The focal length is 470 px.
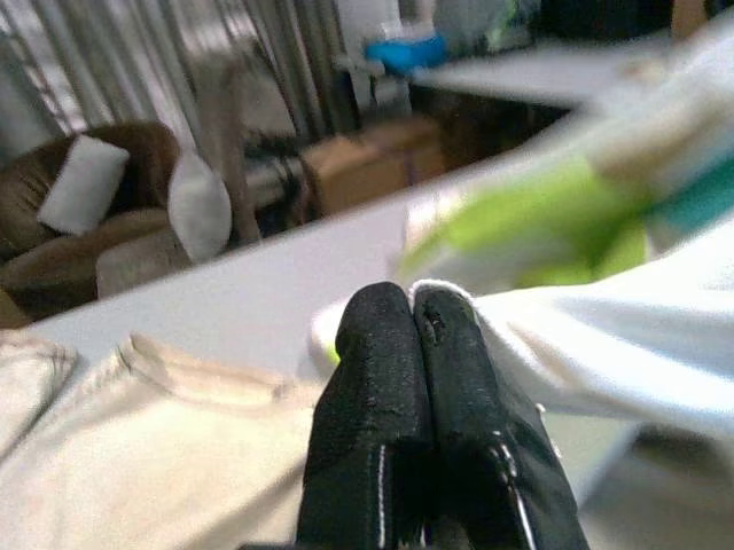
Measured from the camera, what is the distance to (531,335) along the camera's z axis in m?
0.087

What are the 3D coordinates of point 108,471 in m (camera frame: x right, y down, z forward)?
(-0.171, 0.127, 0.303)

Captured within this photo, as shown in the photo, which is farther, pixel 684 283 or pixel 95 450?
pixel 95 450

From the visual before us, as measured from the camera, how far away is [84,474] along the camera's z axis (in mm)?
304

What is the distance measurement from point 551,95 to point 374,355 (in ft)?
2.936

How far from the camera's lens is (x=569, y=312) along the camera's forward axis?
91mm

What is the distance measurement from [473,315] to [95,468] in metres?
0.325

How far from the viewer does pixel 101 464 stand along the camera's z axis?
0.310 m

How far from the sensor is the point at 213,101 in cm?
113.6

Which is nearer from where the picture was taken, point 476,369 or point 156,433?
point 476,369

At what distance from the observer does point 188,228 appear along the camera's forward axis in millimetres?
1133

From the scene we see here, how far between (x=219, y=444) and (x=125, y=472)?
0.199 ft

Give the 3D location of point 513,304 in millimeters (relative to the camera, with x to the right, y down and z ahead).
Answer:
(29, 5, 93)

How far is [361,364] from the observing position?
6.6cm

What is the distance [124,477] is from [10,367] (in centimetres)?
19.0

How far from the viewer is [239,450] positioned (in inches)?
11.76

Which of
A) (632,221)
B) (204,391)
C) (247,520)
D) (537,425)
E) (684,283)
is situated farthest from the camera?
(204,391)

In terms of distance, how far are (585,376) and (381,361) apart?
1.69 inches

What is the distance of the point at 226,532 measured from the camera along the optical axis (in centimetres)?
25.8

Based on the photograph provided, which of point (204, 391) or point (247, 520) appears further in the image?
point (204, 391)

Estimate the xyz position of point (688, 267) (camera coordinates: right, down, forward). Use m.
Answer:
(0.063, -0.002, 0.092)

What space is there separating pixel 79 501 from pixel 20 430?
0.328 feet

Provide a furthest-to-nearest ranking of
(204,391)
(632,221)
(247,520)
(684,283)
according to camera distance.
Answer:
(204,391)
(247,520)
(632,221)
(684,283)
